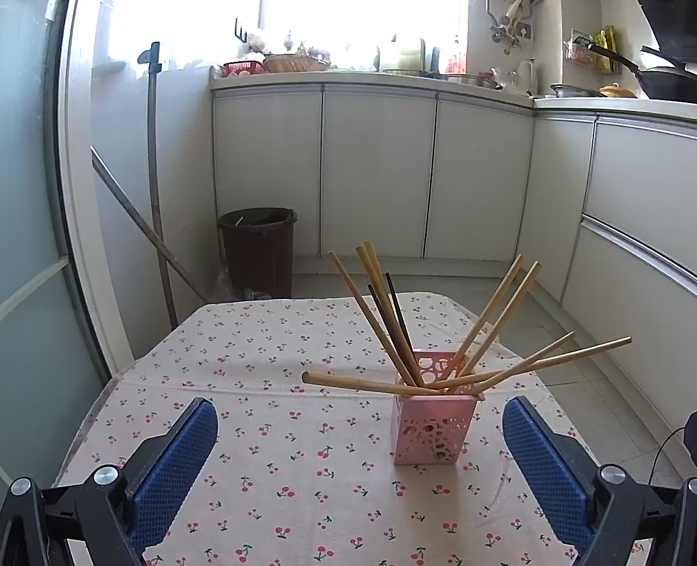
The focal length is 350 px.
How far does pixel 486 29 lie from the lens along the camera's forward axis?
1.407 metres

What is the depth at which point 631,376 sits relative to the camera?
2.190 feet

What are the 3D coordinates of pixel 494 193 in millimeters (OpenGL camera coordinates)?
(563, 354, -1264)

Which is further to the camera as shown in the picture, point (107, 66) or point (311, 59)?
point (311, 59)

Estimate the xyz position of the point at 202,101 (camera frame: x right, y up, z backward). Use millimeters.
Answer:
(-496, 620, -1013)

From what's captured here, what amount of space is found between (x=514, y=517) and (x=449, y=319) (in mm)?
371

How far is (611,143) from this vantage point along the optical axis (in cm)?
72.6

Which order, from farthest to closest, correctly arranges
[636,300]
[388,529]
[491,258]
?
[491,258] → [636,300] → [388,529]

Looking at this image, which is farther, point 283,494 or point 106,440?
point 106,440

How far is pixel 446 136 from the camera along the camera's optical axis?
3.853 ft

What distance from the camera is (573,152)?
917 millimetres

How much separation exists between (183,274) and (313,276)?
2.463 feet

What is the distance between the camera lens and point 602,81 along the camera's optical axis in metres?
1.181

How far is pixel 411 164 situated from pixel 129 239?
954 millimetres

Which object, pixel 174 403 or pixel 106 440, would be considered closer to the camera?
pixel 106 440

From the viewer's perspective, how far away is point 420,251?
136.9 cm

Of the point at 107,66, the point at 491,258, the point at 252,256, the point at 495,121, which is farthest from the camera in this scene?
the point at 491,258

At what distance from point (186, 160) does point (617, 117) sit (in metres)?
1.265

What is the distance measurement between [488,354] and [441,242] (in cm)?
90.4

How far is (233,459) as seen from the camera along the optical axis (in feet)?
1.065

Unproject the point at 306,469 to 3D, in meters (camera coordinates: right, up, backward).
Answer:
(-0.044, -0.187, -0.320)

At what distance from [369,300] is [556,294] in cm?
78.8

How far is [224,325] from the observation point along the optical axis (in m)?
0.569
